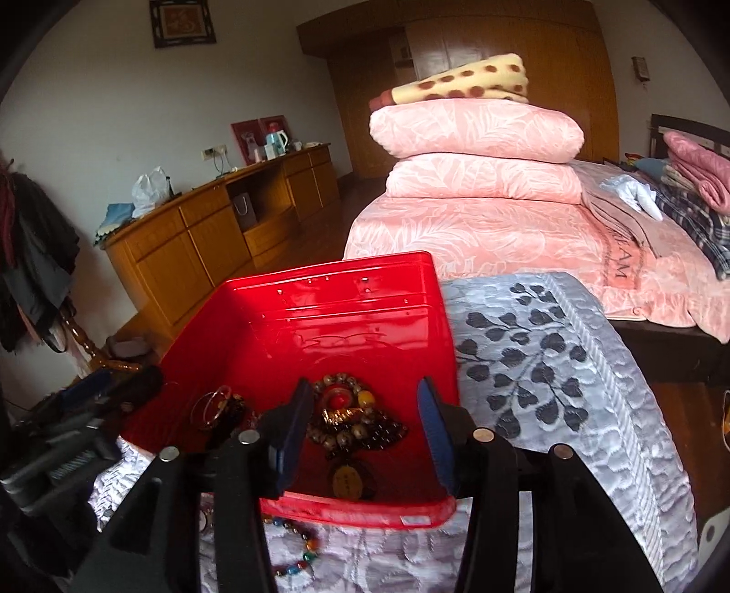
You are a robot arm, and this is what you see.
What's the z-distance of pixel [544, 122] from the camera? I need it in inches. 20.6 in
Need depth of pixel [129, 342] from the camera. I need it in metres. 1.163 m
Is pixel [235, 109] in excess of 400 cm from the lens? No
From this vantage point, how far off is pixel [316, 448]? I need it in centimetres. 19.0 cm
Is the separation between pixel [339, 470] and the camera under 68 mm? No
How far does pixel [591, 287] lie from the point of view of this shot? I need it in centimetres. 52.0 cm
